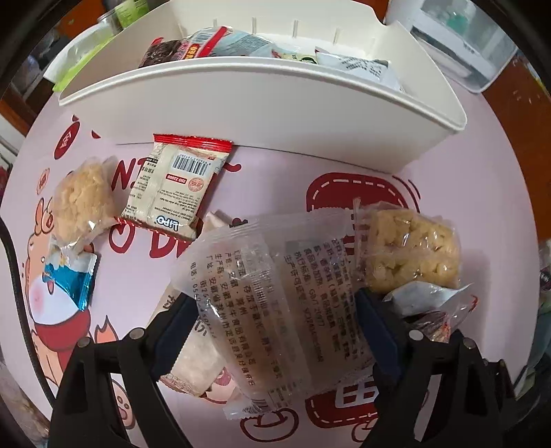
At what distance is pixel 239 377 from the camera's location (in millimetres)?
83

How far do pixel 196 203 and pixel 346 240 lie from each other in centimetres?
10.8

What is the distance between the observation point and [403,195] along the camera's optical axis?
0.521 ft

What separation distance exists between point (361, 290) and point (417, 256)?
0.06 m

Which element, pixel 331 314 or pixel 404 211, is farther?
pixel 404 211

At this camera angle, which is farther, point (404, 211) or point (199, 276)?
point (404, 211)

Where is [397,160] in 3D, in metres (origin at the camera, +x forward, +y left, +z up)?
(0.135, -0.094, 0.056)

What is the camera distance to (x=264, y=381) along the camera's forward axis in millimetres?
83

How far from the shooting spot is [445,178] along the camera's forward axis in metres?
0.17

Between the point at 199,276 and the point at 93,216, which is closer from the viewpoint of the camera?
the point at 199,276

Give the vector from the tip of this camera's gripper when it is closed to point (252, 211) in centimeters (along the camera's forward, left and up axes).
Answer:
(1.9, 1.5, 5.0)

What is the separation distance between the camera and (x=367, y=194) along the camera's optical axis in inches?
6.19

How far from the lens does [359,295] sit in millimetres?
97

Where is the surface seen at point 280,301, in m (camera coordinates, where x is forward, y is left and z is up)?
(0.089, -0.003, -0.029)

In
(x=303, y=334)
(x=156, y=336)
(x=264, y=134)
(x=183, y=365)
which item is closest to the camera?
(x=156, y=336)

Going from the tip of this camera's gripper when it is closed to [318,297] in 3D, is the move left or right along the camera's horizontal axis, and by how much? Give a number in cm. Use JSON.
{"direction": "right", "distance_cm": 2.1}

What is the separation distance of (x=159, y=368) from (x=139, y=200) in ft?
0.38

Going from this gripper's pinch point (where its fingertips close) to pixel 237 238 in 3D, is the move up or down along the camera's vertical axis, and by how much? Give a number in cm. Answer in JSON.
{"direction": "up", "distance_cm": 3.2}

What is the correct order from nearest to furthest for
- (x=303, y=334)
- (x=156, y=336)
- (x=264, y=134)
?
(x=156, y=336) < (x=303, y=334) < (x=264, y=134)

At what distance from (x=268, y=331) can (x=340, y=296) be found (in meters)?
0.04

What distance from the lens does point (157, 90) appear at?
92 millimetres

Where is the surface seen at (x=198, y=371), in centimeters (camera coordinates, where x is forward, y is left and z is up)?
(11.1, 4.9, -9.0)

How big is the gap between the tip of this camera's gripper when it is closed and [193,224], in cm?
6.8

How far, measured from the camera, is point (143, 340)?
6.4 centimetres

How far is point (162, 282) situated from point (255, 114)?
0.430 feet

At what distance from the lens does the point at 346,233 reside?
147 mm

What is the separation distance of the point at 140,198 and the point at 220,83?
9.7cm
